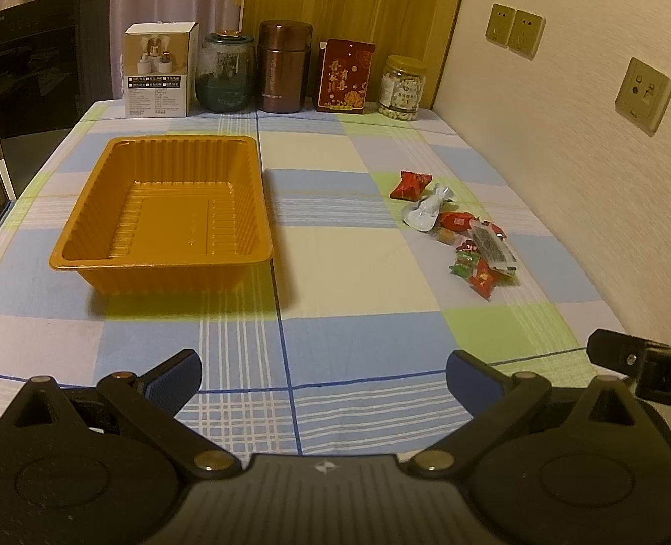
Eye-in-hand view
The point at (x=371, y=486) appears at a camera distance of 55 millimeters.
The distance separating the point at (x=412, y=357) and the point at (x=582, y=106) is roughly 497 millimeters.
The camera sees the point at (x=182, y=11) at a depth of 1217 millimeters.
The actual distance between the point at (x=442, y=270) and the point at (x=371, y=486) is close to 426 millimeters.
